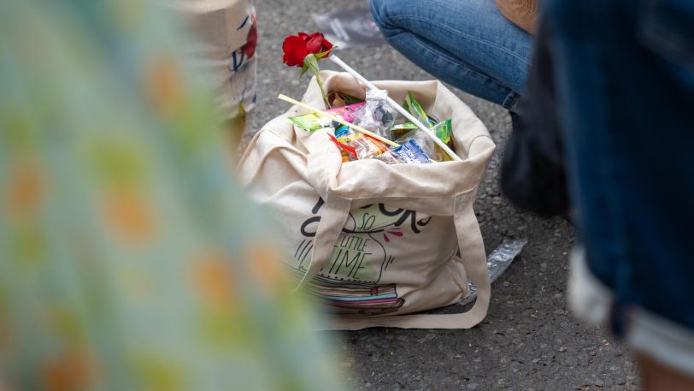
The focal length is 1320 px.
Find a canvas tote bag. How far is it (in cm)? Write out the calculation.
Pixel: (378, 216)
Opposite edges: (265, 126), (485, 305)
Apparent size = sqrt((485 - 265)^2 + (305 - 126)^2) = 284 px
True size: about 37.9 cm
Distance from the camera = focal length * true size / apparent size = 1320 * 37.9 / 284 = 176.2 cm
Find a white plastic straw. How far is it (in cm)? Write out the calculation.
Pixel: (397, 108)
Opposite edges: (331, 55), (461, 159)
Apparent size = sqrt((461 - 331)^2 + (159 - 55)^2) = 166 px
True size: about 22.9 cm
Distance from the camera = focal length * true size / apparent size = 1320 * 22.9 / 166 = 182.1 cm
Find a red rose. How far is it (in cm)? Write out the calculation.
Pixel: (303, 47)
Opposite edges: (285, 54), (327, 40)
Apparent size = sqrt((327 - 285)^2 + (54 - 40)^2) = 44 px
True size: about 6.3 cm
Distance from the camera = focal length * true size / apparent size = 1320 * 6.3 / 44 = 189.0 cm
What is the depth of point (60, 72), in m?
0.942
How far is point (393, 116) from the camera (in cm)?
183.5
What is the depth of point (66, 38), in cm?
94.3
